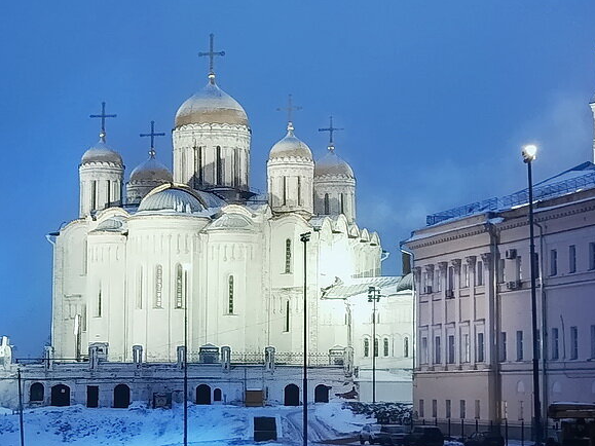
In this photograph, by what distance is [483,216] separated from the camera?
7519 cm

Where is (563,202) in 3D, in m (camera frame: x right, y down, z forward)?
(11.43, -0.86, 68.12)

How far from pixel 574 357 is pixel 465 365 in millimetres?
10303

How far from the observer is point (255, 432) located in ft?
252

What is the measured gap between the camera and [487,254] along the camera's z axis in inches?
2940

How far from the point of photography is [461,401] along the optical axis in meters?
78.0

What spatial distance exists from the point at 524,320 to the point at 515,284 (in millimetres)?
1680

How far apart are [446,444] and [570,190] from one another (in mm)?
13330

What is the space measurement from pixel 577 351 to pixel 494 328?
6.75 m

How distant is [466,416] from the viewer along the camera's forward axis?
7735 cm

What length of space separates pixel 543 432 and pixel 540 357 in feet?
47.5

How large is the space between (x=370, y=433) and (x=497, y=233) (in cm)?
1093

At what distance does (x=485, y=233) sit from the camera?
2940 inches

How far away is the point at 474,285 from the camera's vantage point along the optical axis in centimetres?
7676

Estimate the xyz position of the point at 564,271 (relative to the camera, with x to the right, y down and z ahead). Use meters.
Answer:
(11.59, 2.12, 68.81)

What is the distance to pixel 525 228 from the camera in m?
70.7

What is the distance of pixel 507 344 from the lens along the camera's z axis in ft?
241

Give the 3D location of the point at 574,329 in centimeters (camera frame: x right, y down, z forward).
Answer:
(1193, 457, 6818)
